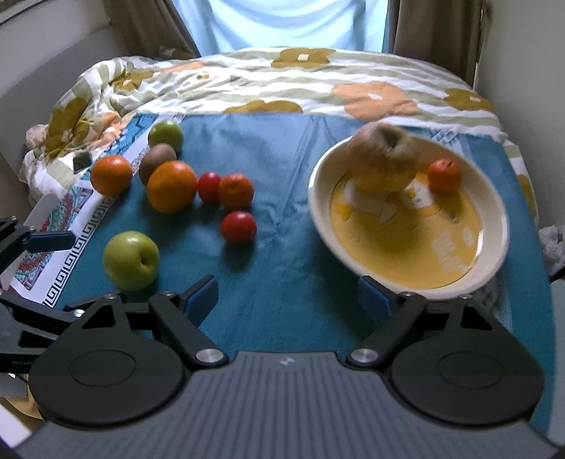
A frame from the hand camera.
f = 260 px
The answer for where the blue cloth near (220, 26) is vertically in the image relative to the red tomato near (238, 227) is up.
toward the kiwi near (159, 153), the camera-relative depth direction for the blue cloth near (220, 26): closer
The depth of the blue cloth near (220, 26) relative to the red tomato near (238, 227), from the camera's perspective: farther.
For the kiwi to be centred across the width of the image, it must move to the right.
